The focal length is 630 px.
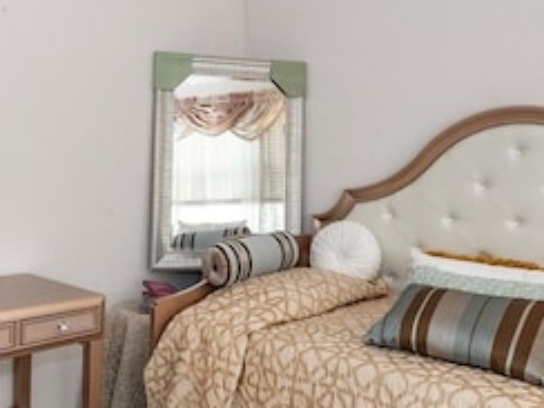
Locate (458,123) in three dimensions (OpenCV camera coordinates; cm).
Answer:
(76, -33, 265)

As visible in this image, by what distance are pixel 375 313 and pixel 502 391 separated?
0.77 metres

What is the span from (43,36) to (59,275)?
0.98m

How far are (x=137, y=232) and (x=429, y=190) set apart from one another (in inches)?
51.9

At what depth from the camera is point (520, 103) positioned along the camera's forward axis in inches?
99.6

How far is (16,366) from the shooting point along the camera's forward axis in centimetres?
248

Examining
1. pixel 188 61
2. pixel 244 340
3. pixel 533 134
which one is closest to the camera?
pixel 244 340

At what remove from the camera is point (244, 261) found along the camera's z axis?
96.9 inches

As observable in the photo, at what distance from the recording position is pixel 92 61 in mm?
2653

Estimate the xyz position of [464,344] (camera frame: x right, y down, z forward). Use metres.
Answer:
(0.53, 0.39, 1.81)

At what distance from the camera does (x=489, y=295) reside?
1.99 meters

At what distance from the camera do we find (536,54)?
2485mm

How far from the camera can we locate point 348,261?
2.76 m

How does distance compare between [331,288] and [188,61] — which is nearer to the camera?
[331,288]

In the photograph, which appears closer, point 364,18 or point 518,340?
point 518,340

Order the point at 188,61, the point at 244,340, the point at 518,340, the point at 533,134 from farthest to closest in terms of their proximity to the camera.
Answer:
the point at 188,61 > the point at 533,134 > the point at 244,340 > the point at 518,340

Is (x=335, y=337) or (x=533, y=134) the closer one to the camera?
(x=335, y=337)

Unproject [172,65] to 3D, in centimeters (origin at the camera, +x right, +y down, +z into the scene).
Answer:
(-46, -64, 287)

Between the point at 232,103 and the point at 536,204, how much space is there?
1394mm

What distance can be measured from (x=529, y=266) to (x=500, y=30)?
0.94 m

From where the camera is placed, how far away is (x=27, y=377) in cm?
245

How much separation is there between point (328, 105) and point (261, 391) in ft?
5.06

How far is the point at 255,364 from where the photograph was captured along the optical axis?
6.66ft
